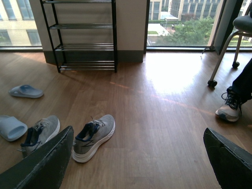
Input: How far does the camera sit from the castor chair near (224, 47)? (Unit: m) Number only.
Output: 0.987
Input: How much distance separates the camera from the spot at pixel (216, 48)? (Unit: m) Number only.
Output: 1.810
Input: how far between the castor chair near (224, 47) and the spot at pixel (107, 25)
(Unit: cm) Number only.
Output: 87.6
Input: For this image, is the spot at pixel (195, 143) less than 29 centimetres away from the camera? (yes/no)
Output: No
